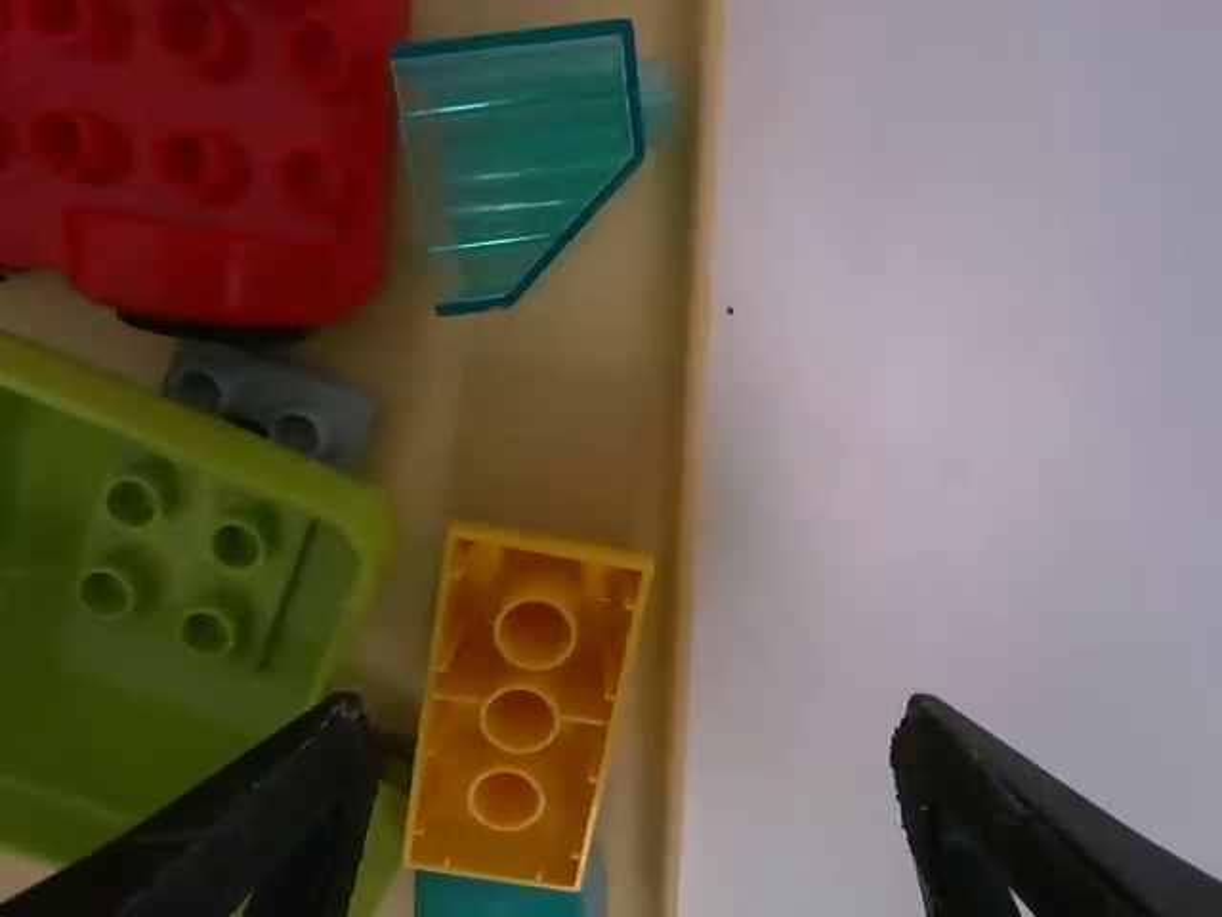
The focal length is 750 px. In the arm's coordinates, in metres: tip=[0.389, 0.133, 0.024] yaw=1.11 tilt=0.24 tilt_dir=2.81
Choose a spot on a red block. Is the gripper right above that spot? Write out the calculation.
Red block: at (212, 172)
Where the gripper would land: (635, 647)
Gap right in the picture ≈ -0.053 m
Gap up in the picture ≈ 0.071 m
Picture right, in the arm's axes = (cos(yaw), sin(yaw)) = (cos(1.11), sin(1.11)) = (0.445, 0.896)
Picture up, in the arm's axes = (-sin(yaw), cos(yaw)) = (-0.896, 0.445)
Move = gap right × picture right + gap up × picture up = -0.053 × (0.445, 0.896) + 0.071 × (-0.896, 0.445) = (-0.087, -0.016) m
New position = tip + move = (0.389, 0.133) + (-0.087, -0.016) = (0.302, 0.117) m
Length of the move = √((-0.087)² + (-0.016)²) = 0.088 m
Lined up (within 0.02 m)? 0.088 ≥ 0.02, so no
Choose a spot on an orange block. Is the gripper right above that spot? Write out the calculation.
Orange block: at (520, 709)
Where the gripper would land: (635, 647)
Gap right in the picture ≈ -0.020 m
Gap up in the picture ≈ -0.012 m
Picture right, in the arm's axes = (cos(yaw), sin(yaw)) = (cos(1.11), sin(1.11)) = (0.445, 0.896)
Picture up, in the arm's axes = (-sin(yaw), cos(yaw)) = (-0.896, 0.445)
Move = gap right × picture right + gap up × picture up = -0.020 × (0.445, 0.896) + (-0.012) × (-0.896, 0.445) = (0.002, -0.023) m
New position = tip + move = (0.389, 0.133) + (0.002, -0.023) = (0.391, 0.110) m
Length of the move = √(0.002² + (-0.023)²) = 0.023 m
Lined up (within 0.02 m)? 0.023 ≥ 0.02, so no
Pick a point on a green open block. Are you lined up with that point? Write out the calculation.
Green open block: at (115, 612)
Where the gripper would land: (635, 647)
Gap right in the picture ≈ -0.085 m
Gap up in the picture ≈ 0.006 m
Picture right, in the arm's axes = (cos(yaw), sin(yaw)) = (cos(1.11), sin(1.11)) = (0.445, 0.896)
Picture up, in the arm's axes = (-sin(yaw), cos(yaw)) = (-0.896, 0.445)
Move = gap right × picture right + gap up × picture up = -0.085 × (0.445, 0.896) + 0.006 × (-0.896, 0.445) = (-0.043, -0.073) m
New position = tip + move = (0.389, 0.133) + (-0.043, -0.073) = (0.346, 0.060) m
Length of the move = √((-0.043)² + (-0.073)²) = 0.085 m
Lined up (within 0.02 m)? 0.085 ≥ 0.02, so no
